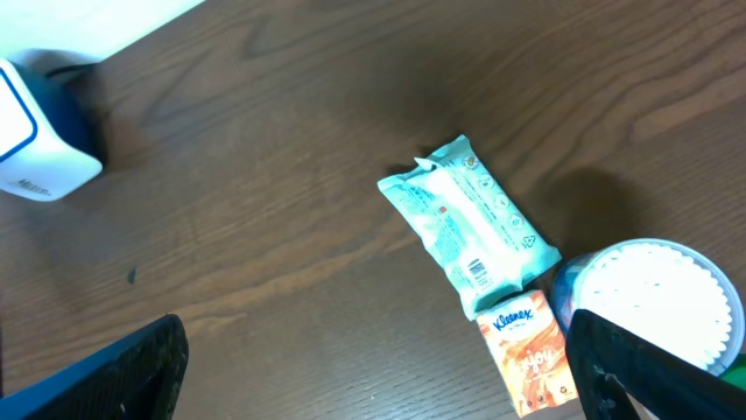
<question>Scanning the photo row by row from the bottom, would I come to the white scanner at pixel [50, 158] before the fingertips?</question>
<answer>No.</answer>
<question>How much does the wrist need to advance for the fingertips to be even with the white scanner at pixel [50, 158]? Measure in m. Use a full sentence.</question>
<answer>The axial distance from the jaws to the white scanner at pixel [50, 158] is 0.291 meters.</answer>
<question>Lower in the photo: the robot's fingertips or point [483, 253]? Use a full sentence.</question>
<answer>In the photo, the robot's fingertips appear lower than point [483, 253].</answer>
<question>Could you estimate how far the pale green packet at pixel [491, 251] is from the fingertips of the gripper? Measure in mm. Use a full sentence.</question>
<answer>Right now, the pale green packet at pixel [491, 251] is 218 millimeters from the gripper tips.</answer>
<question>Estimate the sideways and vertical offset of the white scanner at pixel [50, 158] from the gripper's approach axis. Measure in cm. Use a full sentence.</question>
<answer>In the gripper frame, pointing the fingers straight at the white scanner at pixel [50, 158] calls for a shift of 32.4 centimeters left and 4.0 centimeters down.</answer>
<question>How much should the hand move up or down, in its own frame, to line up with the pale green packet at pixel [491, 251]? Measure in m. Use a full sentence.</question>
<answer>The up/down offset of the pale green packet at pixel [491, 251] from the tool axis, in the gripper's frame, is 0.080 meters down.</answer>
